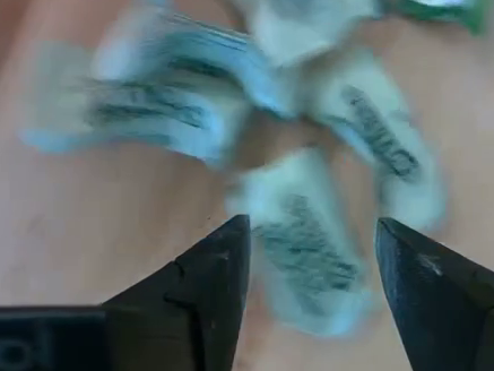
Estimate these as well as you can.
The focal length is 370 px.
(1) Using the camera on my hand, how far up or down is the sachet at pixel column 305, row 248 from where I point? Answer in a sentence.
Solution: In the gripper frame, the vertical correction needed to align with the sachet at pixel column 305, row 248 is 5 millimeters down.
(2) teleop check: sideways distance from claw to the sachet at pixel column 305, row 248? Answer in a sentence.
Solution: The arm's lateral step to align the jaws with the sachet at pixel column 305, row 248 is 4 millimeters left.
